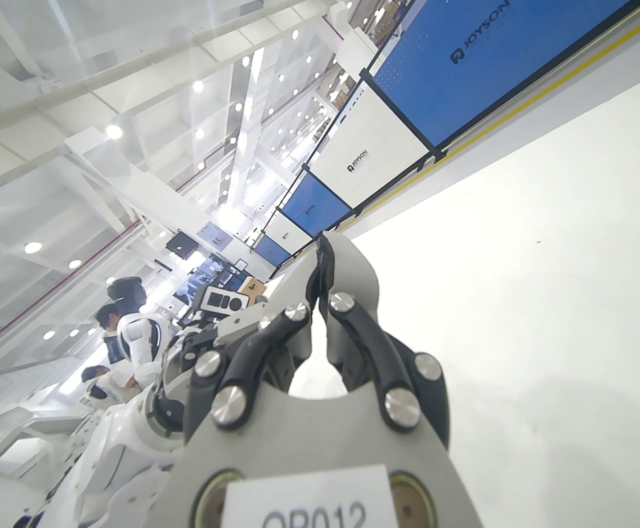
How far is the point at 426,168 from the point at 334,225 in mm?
1792

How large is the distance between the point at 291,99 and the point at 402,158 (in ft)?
22.212

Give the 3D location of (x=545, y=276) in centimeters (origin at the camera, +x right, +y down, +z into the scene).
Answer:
(21.2, 2.1, 21.6)

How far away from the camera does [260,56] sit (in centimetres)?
630.3

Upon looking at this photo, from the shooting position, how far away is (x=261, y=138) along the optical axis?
23.521 feet

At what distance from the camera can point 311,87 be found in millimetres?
7532

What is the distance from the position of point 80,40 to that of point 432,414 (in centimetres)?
648.3

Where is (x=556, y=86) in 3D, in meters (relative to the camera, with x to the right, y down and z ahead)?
(1.544, -1.114, 1.491)

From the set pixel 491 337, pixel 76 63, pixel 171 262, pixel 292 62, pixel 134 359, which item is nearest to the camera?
pixel 491 337

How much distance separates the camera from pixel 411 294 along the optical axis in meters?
0.351

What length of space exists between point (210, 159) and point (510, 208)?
8.356 metres

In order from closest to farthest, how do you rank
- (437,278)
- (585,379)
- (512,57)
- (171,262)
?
(585,379), (437,278), (512,57), (171,262)

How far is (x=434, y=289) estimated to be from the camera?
320mm

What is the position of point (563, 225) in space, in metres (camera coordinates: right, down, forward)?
(0.246, -0.029, 0.232)

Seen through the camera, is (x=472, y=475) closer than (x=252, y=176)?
Yes

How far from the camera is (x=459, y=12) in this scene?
155.1cm

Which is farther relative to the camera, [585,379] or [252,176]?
[252,176]

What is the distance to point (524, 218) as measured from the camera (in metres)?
0.276

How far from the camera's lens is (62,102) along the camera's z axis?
386.4cm

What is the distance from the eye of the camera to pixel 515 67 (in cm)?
164.2

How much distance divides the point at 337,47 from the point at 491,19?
8.315m

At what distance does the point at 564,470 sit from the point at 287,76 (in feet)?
30.720

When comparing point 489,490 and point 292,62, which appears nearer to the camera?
point 489,490
